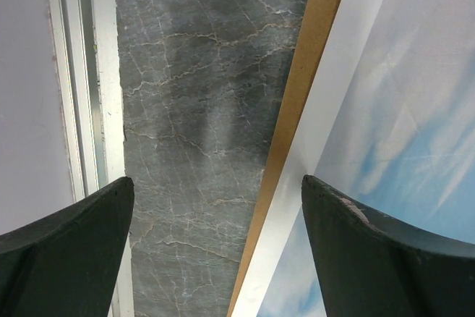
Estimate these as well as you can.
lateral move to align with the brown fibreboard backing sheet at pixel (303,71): 0.038 m right
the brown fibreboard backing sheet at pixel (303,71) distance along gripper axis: 0.030 m
